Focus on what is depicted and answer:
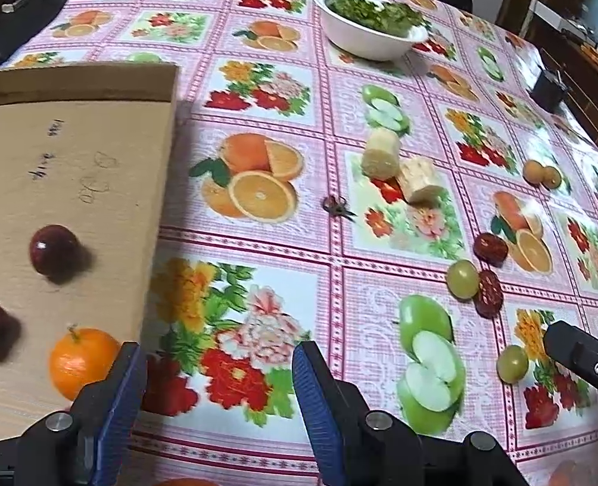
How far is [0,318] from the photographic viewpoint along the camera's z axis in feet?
0.44

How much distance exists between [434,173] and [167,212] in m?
0.19

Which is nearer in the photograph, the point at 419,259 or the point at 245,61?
the point at 419,259

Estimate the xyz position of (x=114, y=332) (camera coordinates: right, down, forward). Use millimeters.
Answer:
(-92, 46, 165)

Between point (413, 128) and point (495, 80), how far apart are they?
0.992 feet

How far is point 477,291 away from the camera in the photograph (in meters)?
0.23

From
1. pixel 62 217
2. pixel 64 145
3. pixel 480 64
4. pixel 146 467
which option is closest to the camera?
pixel 146 467

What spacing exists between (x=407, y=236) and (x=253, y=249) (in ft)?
0.36

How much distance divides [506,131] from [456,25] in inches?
10.74

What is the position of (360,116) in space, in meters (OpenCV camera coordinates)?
(0.062, -0.118, 0.330)

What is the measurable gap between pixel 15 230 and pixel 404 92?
1.278 feet

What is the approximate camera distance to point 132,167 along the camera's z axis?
232 millimetres

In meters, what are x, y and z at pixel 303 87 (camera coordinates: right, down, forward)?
(0.009, -0.149, 0.336)

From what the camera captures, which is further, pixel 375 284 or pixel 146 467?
pixel 375 284

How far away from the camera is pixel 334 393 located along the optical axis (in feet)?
0.29

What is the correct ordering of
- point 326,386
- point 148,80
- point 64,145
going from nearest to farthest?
point 326,386 → point 64,145 → point 148,80

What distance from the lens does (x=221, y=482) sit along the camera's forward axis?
140mm

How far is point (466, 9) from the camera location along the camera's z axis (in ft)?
4.27

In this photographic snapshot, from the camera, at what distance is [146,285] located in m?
0.15

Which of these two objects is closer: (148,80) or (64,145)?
(64,145)

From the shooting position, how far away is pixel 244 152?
10.53 inches

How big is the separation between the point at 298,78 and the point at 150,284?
0.840 feet

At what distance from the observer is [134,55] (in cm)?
32.4
